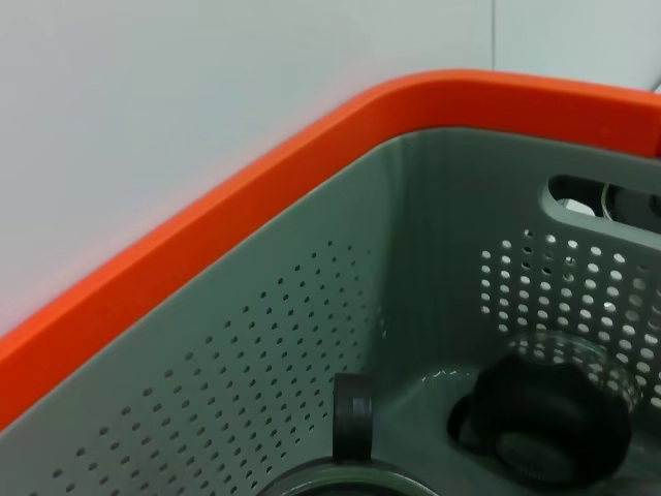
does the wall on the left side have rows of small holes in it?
Yes, it has rows of small round holes.

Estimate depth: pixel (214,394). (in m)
Roughly 0.268m

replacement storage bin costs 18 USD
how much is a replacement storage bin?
A replacement storage bin costs 18 USD.

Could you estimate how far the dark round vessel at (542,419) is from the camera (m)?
Roughly 0.280m

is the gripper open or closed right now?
Can't tell, no gripper fingers are clearly visible in this shot.

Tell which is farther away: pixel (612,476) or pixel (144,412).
Pixel (612,476)

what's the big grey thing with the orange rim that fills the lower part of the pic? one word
Basket

